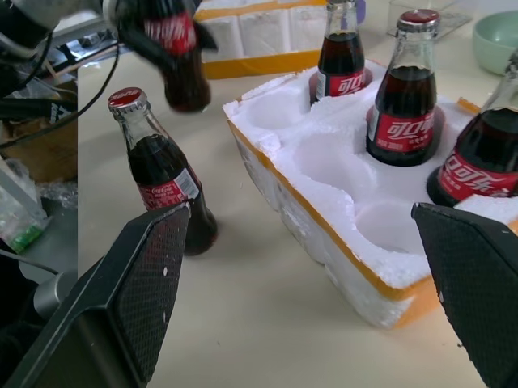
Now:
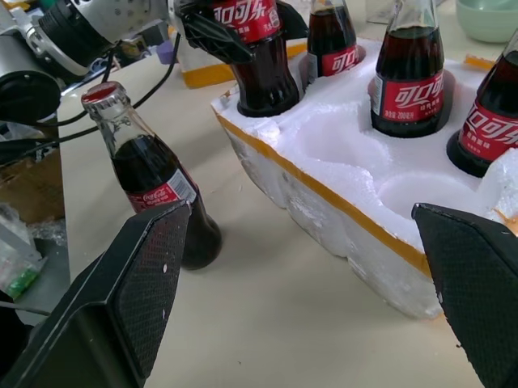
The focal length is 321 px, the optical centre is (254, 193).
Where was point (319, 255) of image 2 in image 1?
[302, 258]
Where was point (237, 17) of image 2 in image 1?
moved
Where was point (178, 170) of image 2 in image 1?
[185, 169]
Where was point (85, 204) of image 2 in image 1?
[97, 179]
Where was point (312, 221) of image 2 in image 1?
[299, 229]
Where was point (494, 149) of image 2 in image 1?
[462, 191]
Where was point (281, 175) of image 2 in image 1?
[276, 185]
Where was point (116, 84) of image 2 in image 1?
[139, 91]
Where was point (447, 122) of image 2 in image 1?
[433, 156]
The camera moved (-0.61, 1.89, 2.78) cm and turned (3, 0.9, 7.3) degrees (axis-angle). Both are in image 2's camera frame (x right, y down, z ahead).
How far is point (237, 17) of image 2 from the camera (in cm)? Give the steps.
Same point in image 1: it moved, so can't triangulate
Depth ≈ 22.7 cm
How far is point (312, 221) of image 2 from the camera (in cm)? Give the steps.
Same point in image 1: (299, 229)
Lens distortion: small
Without the rotation = (299, 229) rotated by (-3, -0.9, -7.3) degrees = (299, 240)
Disparity in y = 240 - 221 = 19 px
Pixels from centre = 240 - 193 = 47 px
Depth = (focal length · move down - pixels from centre · move ahead) / disparity = (321 · 1.89 - 47 · 2.78) / 19 = (606.69 - 130.66) / 19 = 476.03 / 19 = 25.1 cm
